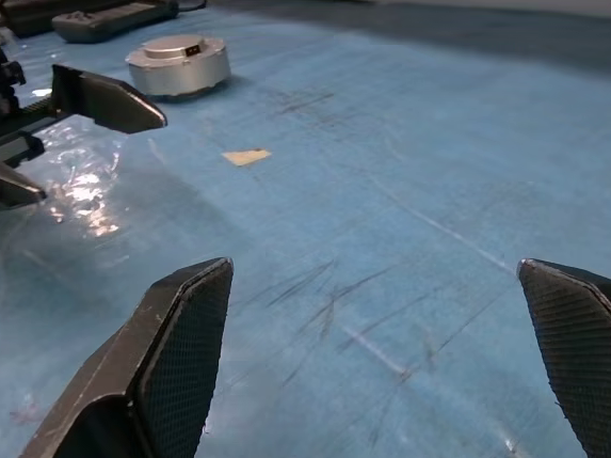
As far as I can tell, the small tan scrap is 11.0 inches from the camera.
The motor housing appears at a camera distance of 14.1 inches.
The distance from the small tan scrap to the motor housing is 5.7 inches.
